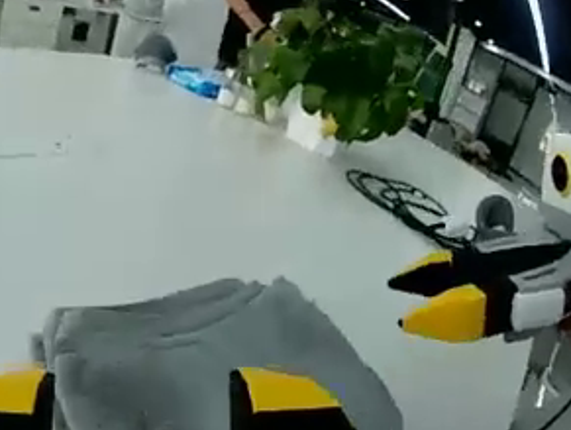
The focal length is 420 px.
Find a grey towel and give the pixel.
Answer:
(212,385)

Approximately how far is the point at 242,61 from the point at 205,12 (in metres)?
2.494

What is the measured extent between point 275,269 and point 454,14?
205.5cm

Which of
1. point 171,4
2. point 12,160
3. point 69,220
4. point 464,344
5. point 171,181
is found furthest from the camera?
point 171,4

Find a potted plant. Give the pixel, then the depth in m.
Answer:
(342, 71), 0.743 m

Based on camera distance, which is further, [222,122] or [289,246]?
[222,122]

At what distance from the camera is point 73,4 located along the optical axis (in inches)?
88.66

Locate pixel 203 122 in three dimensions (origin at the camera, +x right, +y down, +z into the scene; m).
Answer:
(-0.152, -0.173, 0.761)

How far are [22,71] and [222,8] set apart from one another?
2.711 metres

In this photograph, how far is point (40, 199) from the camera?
0.356 meters

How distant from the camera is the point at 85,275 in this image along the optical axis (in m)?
0.300

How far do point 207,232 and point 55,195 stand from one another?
6.39 inches

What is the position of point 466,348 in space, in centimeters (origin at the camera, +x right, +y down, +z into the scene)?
(22.0, 15.2, 43.9)

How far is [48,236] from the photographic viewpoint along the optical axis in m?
0.316

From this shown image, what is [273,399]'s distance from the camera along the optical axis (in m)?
0.094

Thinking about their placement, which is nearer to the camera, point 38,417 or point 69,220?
point 38,417

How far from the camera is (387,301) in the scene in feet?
1.503

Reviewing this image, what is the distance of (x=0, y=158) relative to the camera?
1.263 ft

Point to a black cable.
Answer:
(409, 199)

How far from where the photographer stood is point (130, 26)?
2.912 m
